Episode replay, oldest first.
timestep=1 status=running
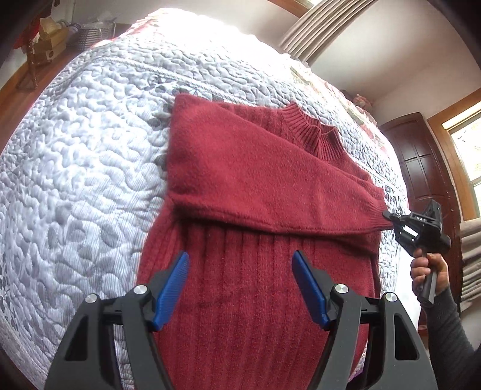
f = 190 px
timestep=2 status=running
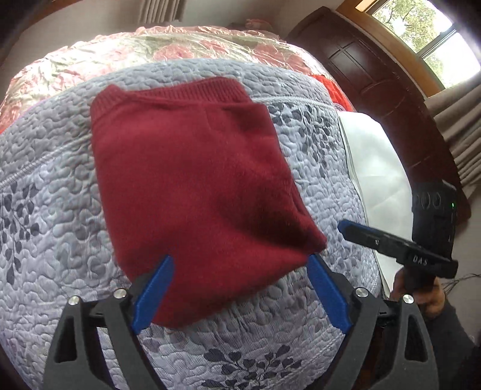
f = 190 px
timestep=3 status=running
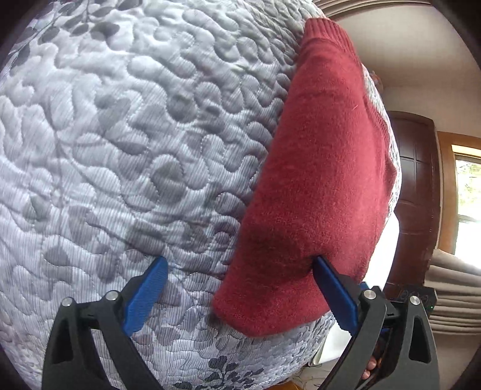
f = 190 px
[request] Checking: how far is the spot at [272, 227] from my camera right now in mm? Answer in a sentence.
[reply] From where the picture was taken, the spot at [272, 227] is about 105 mm away.
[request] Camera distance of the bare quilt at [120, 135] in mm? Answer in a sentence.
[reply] The picture puts the bare quilt at [120, 135] at a depth of 90 mm.
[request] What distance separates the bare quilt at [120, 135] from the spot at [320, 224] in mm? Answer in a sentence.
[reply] The straight-line distance between the bare quilt at [120, 135] and the spot at [320, 224] is 135 mm.
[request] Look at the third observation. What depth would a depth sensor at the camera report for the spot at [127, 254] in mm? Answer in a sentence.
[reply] Relative to the camera, the spot at [127, 254] sits at a depth of 98 mm.
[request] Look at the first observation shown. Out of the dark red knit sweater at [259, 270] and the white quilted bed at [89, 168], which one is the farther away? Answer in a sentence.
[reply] Given the dark red knit sweater at [259, 270] and the white quilted bed at [89, 168], the farther one from the lens is the dark red knit sweater.
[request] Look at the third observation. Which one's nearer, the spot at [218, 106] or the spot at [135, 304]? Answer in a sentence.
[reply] Between the spot at [218, 106] and the spot at [135, 304], the one that comes first in depth is the spot at [135, 304].
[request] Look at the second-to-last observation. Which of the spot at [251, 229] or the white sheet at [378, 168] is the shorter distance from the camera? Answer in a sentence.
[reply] Out of the spot at [251, 229] and the white sheet at [378, 168], closest to the camera is the spot at [251, 229].
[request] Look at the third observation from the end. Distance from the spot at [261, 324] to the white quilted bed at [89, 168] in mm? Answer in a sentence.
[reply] Going straight from the white quilted bed at [89, 168] to the spot at [261, 324] covers 267 mm.
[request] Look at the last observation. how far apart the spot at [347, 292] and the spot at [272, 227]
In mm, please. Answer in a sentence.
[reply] The real-world distance between the spot at [347, 292] and the spot at [272, 227] is approximately 56 mm.
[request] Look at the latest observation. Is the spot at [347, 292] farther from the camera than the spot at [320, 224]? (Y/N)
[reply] N
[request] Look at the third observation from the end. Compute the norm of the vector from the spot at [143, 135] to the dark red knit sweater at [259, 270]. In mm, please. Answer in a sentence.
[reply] A string stretched from the spot at [143, 135] to the dark red knit sweater at [259, 270] would measure 221 mm.
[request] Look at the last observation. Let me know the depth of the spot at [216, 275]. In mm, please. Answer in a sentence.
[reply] Looking through the camera, the spot at [216, 275] is about 140 mm away.
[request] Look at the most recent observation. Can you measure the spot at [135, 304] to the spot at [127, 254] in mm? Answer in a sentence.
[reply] The spot at [127, 254] lies at a distance from the spot at [135, 304] of about 45 mm.
